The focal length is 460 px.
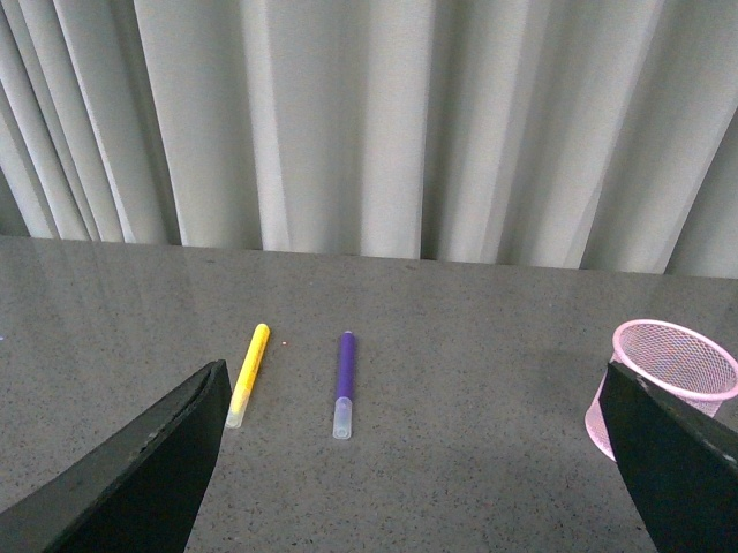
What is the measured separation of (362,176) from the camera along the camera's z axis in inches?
24.67

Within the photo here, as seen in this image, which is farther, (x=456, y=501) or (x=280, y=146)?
(x=280, y=146)

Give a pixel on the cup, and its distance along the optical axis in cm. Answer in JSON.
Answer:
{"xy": [679, 365], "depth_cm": 38.8}

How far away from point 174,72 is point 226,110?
7.6cm

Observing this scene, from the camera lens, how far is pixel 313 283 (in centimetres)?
61.0

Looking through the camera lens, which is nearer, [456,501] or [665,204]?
[456,501]

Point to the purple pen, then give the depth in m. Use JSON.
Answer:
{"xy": [344, 383], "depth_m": 0.438}

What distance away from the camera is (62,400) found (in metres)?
0.415

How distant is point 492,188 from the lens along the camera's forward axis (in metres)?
0.607

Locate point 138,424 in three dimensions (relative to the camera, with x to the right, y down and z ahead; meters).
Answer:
(-0.038, 0.024, 0.076)

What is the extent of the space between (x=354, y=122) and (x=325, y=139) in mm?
44

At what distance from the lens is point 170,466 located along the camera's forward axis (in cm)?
7.6

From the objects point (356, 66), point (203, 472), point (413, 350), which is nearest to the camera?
point (203, 472)

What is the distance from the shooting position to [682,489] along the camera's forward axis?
7.8 cm

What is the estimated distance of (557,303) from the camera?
593 millimetres

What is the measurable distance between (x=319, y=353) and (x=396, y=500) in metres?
0.183

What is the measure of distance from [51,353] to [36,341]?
3.3 cm

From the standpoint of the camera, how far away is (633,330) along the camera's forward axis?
0.386m

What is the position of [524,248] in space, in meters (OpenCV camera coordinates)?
(0.235, -0.053, 0.696)
